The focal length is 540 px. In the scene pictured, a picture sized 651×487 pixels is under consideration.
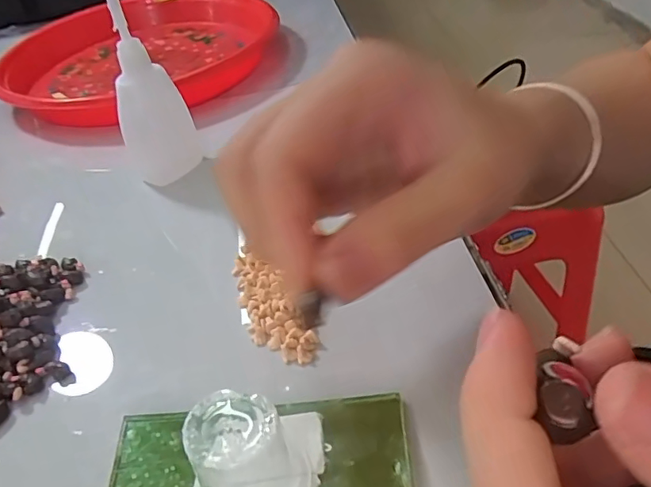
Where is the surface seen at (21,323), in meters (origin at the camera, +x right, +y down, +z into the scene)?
(-0.139, 0.037, 0.239)

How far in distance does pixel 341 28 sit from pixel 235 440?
1.364 ft

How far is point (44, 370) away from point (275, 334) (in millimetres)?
100

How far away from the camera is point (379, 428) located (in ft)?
0.612

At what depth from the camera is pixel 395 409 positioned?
0.632 ft

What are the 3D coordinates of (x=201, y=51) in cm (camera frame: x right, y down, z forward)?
(-11.2, -17.3, 49.2)

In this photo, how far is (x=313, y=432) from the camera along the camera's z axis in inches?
7.23

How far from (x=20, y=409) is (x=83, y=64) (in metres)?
0.381

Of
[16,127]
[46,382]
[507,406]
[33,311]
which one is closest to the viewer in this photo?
[507,406]

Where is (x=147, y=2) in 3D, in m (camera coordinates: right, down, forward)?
(-0.180, -0.242, 0.553)

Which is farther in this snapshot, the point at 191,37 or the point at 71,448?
the point at 191,37

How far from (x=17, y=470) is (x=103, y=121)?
0.278 meters

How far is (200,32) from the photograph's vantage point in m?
0.533

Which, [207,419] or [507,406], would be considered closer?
[507,406]

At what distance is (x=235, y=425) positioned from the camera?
0.497 feet

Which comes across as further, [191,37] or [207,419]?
[191,37]

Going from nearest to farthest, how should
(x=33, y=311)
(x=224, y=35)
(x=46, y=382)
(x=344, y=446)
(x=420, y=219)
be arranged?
(x=420, y=219)
(x=344, y=446)
(x=46, y=382)
(x=33, y=311)
(x=224, y=35)

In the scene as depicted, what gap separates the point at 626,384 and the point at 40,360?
222mm

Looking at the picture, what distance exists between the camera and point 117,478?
0.593 ft

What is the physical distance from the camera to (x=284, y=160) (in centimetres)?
14.6

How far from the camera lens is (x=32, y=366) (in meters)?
0.223

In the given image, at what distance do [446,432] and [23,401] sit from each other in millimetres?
170

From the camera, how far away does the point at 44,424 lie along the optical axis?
207 mm
